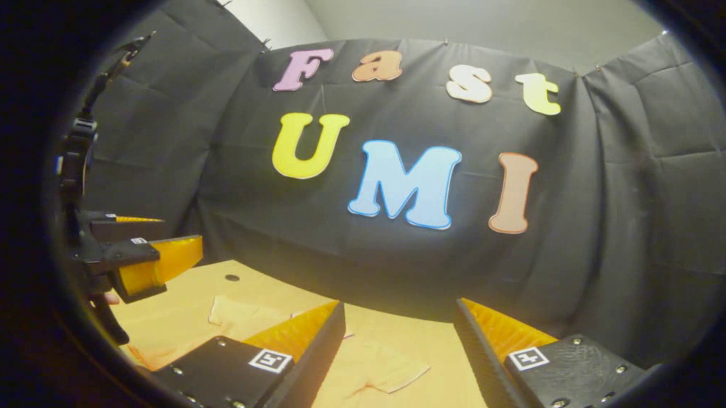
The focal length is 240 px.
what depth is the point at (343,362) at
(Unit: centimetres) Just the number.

36.6

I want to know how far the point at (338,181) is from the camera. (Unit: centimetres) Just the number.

76.7

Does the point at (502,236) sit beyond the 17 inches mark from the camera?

yes

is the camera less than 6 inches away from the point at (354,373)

no

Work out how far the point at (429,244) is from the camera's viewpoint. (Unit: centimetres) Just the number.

64.7

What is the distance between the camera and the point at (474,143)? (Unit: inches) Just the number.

25.3

